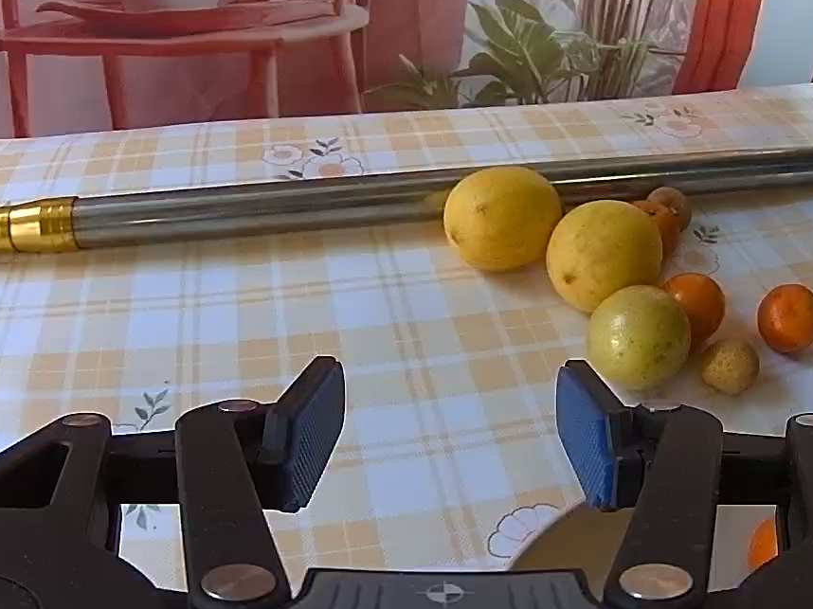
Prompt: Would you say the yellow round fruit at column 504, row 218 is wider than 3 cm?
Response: yes

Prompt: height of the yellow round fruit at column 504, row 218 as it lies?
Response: roughly 5.1 cm

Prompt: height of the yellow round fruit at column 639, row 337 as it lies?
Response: roughly 4.4 cm

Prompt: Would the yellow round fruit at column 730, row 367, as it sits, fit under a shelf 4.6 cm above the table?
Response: yes

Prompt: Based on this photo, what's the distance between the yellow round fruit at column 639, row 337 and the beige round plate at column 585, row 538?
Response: roughly 9.4 cm

